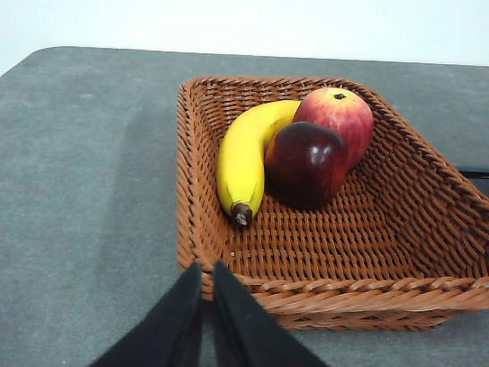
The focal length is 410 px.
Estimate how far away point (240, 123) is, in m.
0.361
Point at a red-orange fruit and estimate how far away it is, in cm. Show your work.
Position in the image: (336, 114)
Endpoints: (310, 92), (366, 147)
Apparent size = sqrt((366 - 310)^2 + (147 - 92)^2) = 78 px
Physical size ≈ 6.7 cm
Depth = focal length * physical size / apparent size = 410 * 6.7 / 78 = 35.2 cm
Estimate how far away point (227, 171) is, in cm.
30.4
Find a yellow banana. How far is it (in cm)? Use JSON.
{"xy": [245, 158], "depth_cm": 31.4}
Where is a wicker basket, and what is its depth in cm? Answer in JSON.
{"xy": [336, 291], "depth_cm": 19.2}
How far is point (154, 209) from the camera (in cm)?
33.5
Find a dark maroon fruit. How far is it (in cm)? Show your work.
Position in the image: (306, 163)
Endpoints: (288, 206), (321, 125)
Apparent size = sqrt((321 - 288)^2 + (206 - 125)^2) = 87 px
Physical size ≈ 6.6 cm
Depth = focal length * physical size / apparent size = 410 * 6.6 / 87 = 31.1 cm
